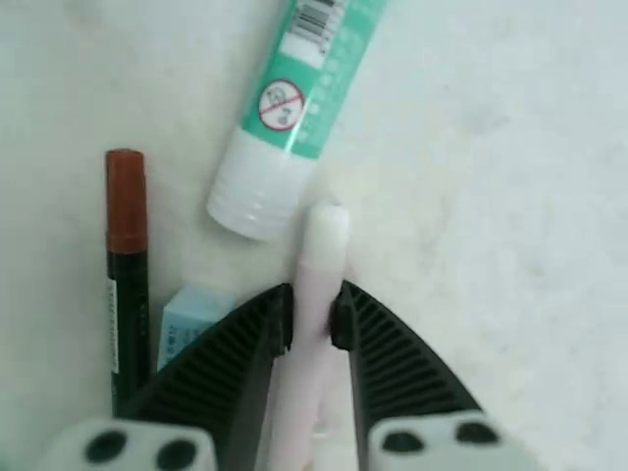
The z-distance from the camera to the white pen at (311, 256) is 0.129 meters.
The depth of the glue stick at (295, 99) is 0.110 meters.
The distance between the lens and the point at (46, 72) is 0.120 meters.
